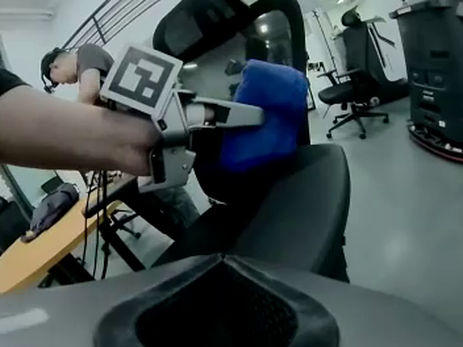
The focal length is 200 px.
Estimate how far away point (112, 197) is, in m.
0.541
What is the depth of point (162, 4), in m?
2.970
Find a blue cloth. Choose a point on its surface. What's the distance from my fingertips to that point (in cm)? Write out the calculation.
Where the fingertips would meet: at (213, 249), depth ≈ 10.7 cm
Blue cloth: at (270, 87), depth ≈ 24.1 cm
Forward = object depth - fingertip depth = 24.1 - 10.7 = 13.4 cm
Right of the fingertips ≈ 6.3 cm
Down from the fingertips ≈ -14.0 cm
Distance = √(forward² + right² + down²) = √(13.4² + 6.3² + (-14.0)²) = 20.4 cm
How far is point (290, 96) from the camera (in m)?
0.241
